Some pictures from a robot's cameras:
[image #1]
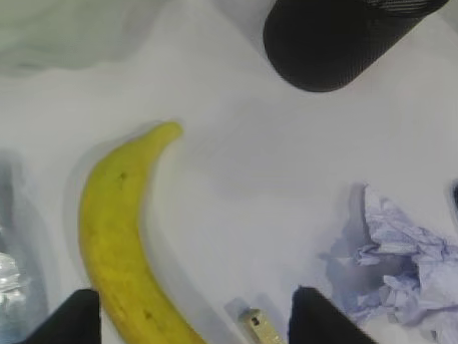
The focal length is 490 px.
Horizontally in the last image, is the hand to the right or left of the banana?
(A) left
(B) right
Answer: (B) right
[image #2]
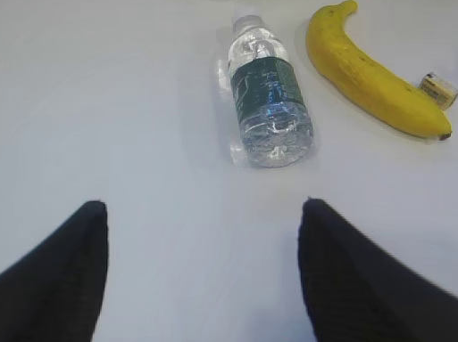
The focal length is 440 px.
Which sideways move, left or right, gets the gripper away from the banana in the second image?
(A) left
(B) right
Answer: (A) left
